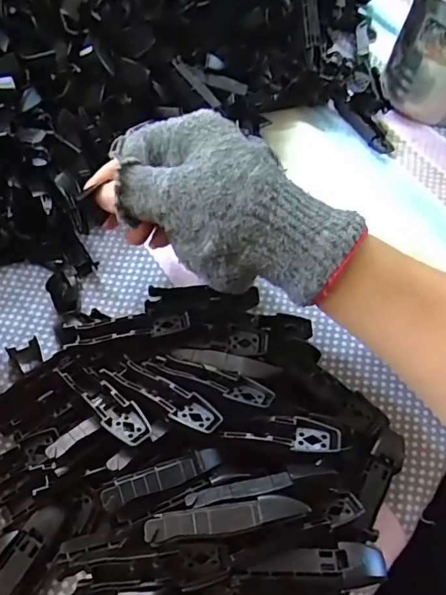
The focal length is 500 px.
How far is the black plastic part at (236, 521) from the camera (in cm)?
20.8
